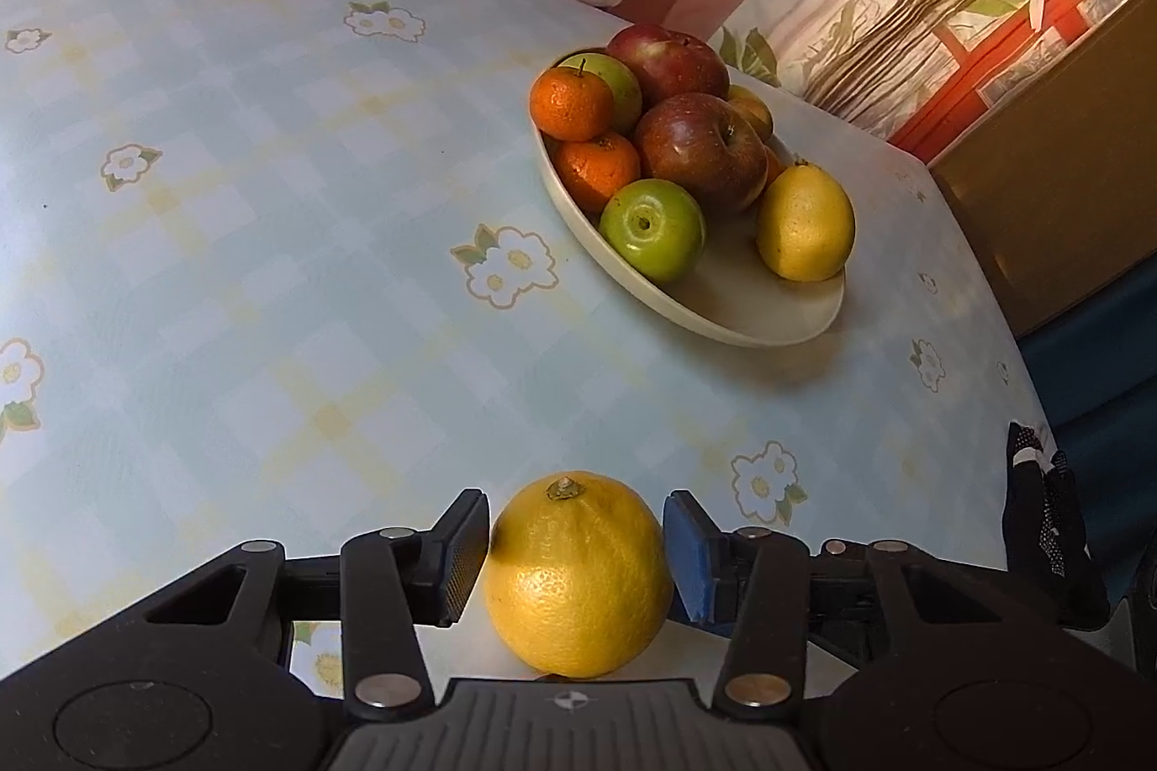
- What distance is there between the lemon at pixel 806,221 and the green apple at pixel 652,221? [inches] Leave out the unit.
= 4.1
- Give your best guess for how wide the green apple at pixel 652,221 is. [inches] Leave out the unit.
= 1.7
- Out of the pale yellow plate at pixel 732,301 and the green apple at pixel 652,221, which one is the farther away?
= pale yellow plate
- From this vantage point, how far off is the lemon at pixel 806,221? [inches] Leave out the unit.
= 11.9
